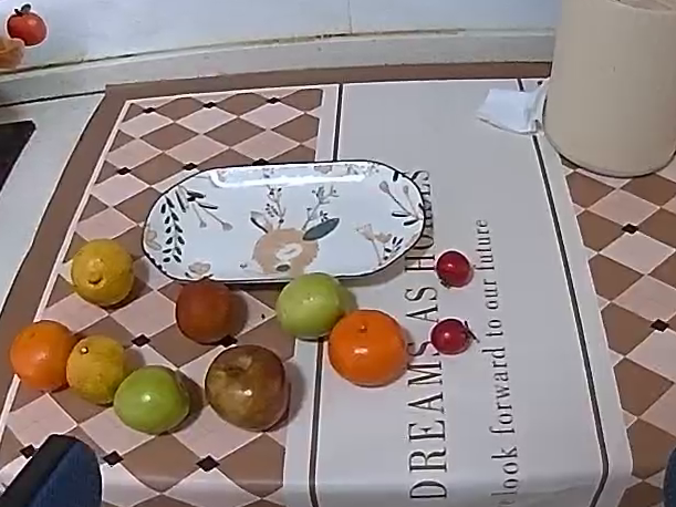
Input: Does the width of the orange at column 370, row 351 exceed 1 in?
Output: yes
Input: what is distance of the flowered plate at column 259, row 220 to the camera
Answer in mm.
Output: About 673 mm.
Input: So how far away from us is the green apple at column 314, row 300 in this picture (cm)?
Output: The camera is 55.3 cm from the green apple at column 314, row 300.
